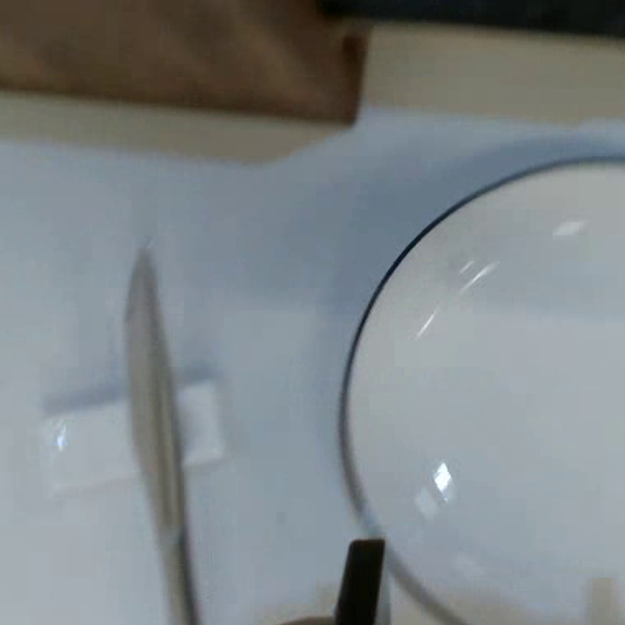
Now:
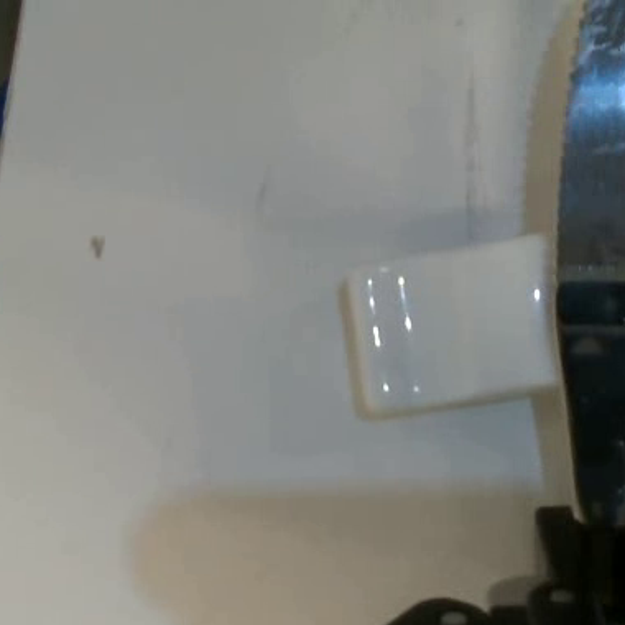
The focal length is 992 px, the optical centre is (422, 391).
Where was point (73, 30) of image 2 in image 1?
out of view
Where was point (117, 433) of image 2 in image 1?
out of view
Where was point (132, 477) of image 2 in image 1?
out of view
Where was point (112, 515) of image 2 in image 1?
out of view
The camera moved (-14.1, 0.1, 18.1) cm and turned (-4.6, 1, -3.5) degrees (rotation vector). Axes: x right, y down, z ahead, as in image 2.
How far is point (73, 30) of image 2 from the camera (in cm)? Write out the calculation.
Match in image 1: out of view, so can't triangulate
Estimated depth: about 22.3 cm
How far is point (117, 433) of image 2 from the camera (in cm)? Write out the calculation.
Match in image 1: out of view, so can't triangulate
Estimated depth: about 22.0 cm
